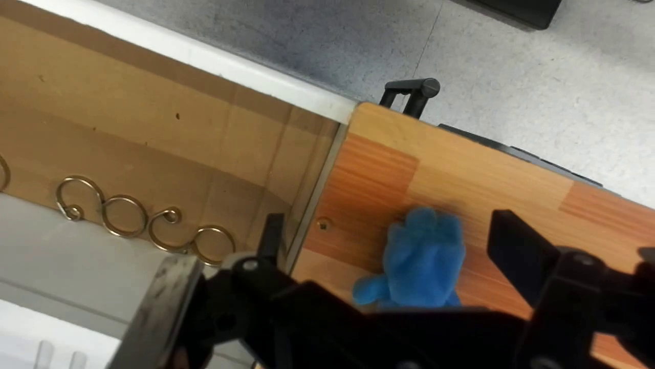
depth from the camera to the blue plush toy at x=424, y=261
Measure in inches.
6 inches.

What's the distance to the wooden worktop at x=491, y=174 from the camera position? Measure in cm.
18 centimetres.

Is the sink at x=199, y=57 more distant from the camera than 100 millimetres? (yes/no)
Yes.

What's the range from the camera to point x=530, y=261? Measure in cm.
13 centimetres.

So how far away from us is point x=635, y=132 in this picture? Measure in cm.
73 centimetres.

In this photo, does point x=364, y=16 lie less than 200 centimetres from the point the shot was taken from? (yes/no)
Yes.

